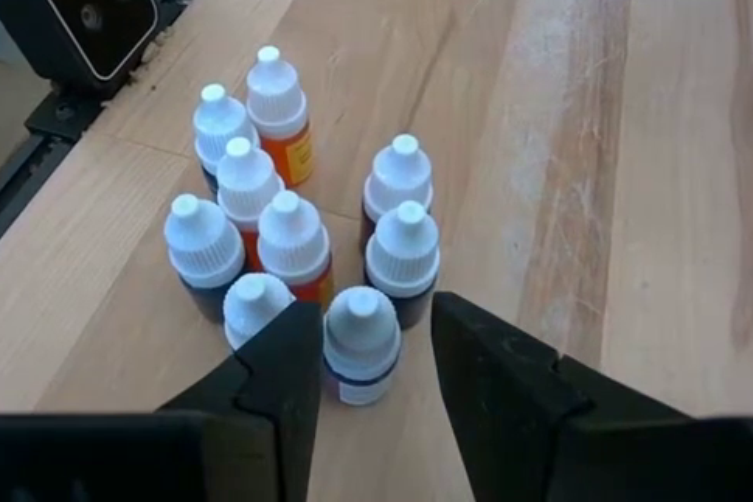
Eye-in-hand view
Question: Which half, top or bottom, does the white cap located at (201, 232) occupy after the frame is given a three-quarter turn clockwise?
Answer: bottom

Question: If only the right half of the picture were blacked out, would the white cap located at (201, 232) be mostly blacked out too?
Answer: no

